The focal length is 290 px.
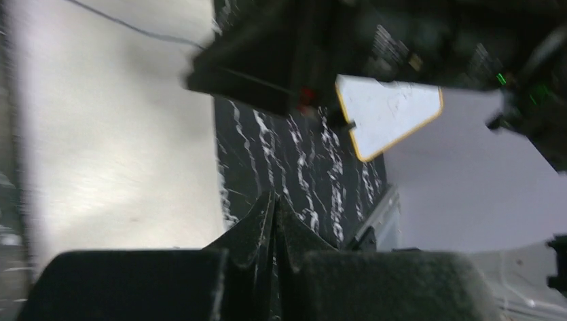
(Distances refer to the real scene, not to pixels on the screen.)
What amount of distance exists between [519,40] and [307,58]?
0.372ft

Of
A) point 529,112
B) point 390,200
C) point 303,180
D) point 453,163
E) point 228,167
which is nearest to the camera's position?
point 529,112

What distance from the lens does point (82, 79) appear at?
21.2 cm

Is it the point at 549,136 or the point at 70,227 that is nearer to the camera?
the point at 549,136

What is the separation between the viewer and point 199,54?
0.638 ft

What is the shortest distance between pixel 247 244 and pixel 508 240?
0.824 metres

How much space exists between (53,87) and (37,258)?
0.388 feet

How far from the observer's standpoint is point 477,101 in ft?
1.996

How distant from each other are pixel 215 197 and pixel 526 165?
2.117 ft

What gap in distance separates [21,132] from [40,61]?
50 millimetres

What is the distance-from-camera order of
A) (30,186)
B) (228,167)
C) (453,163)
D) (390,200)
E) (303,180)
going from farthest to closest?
1. (390,200)
2. (453,163)
3. (303,180)
4. (228,167)
5. (30,186)

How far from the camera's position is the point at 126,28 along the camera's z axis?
24.1 centimetres

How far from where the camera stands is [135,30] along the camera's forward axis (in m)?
0.247

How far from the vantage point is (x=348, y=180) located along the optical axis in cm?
57.9

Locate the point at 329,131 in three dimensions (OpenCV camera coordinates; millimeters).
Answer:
(80, -51, 517)

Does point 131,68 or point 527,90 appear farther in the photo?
point 131,68

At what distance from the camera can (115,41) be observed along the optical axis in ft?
0.764

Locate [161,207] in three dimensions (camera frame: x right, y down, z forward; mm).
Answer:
(-109, 42, 261)

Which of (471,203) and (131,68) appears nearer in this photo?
(131,68)

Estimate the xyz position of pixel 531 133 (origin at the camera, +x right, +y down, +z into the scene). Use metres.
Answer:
(0.141, -0.015, 0.168)

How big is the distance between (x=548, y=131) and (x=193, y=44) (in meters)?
0.286

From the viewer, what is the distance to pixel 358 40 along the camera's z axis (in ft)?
0.517

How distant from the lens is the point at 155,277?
0.031 m
